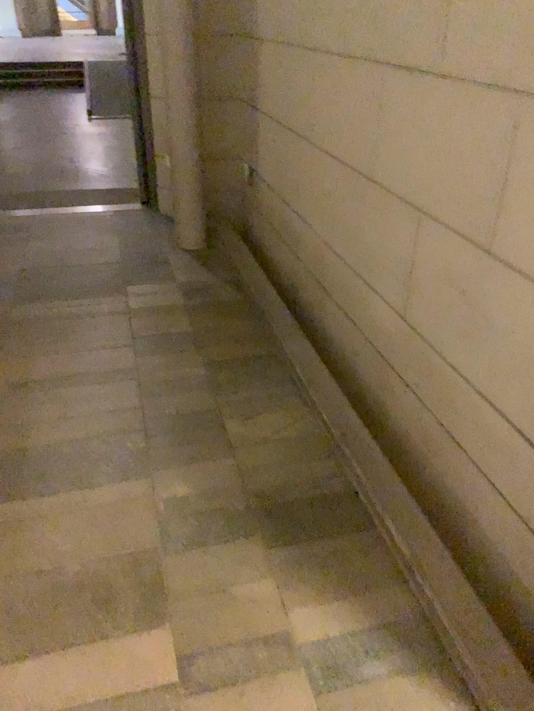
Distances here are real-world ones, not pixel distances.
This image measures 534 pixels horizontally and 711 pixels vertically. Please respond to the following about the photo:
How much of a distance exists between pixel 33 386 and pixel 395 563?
1645 mm

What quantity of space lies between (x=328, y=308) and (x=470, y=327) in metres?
1.22

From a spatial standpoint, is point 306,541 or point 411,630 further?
point 306,541

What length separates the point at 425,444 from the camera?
82.8 inches

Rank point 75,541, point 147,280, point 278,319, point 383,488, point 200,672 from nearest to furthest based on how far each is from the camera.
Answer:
1. point 200,672
2. point 75,541
3. point 383,488
4. point 278,319
5. point 147,280

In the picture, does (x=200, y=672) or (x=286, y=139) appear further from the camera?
(x=286, y=139)

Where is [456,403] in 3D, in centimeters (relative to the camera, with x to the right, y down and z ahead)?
(60, 17, 185)

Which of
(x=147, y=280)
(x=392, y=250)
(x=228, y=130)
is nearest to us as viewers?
(x=392, y=250)

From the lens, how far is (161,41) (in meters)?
3.93

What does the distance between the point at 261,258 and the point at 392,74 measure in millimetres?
2070

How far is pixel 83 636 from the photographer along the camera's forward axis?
1.53m

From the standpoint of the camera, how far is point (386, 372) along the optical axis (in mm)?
2355

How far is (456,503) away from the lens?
1.92m

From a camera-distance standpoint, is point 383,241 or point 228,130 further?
point 228,130

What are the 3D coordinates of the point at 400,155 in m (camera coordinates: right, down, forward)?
(0.46, -0.65, 2.00)

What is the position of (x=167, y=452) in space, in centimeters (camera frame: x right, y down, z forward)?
(-36, 38, 216)

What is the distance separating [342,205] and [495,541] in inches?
58.7

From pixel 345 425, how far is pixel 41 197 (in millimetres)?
3696

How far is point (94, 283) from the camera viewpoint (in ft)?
11.3

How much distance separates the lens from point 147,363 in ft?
8.82

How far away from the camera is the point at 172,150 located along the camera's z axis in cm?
404

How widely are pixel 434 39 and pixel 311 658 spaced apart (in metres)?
1.74

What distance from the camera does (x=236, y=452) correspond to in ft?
7.12
